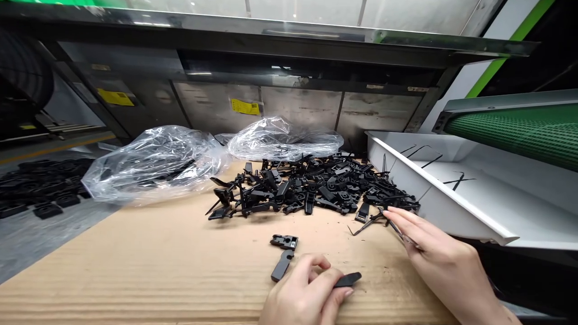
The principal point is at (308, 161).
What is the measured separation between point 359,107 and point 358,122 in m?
0.15

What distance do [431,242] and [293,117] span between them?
51.4 cm

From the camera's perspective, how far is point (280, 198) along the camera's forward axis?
0.29 meters

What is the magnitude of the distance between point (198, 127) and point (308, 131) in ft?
1.39

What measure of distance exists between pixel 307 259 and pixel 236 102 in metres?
0.54

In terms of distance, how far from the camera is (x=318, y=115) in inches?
19.55

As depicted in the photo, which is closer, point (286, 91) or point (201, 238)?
point (201, 238)

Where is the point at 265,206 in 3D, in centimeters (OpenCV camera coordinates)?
(-7.1, 9.8, 23.7)

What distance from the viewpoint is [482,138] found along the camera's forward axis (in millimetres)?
348

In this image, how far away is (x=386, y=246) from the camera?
224 mm

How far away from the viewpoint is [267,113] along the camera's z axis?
0.51 meters

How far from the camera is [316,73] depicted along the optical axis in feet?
2.42

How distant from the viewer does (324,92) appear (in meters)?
0.45

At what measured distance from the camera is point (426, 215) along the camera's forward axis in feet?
0.84

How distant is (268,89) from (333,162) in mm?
383

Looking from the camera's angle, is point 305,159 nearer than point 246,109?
Yes

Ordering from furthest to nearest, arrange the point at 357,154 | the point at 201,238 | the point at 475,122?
1. the point at 357,154
2. the point at 475,122
3. the point at 201,238

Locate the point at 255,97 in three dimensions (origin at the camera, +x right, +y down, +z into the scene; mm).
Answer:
(-165, -263, 440)

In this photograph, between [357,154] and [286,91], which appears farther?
[357,154]

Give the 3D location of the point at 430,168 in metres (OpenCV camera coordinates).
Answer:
(0.457, 0.032, 0.540)

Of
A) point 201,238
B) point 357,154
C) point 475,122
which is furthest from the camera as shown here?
point 357,154

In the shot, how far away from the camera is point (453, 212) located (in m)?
0.21

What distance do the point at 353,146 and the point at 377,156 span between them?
0.22 m
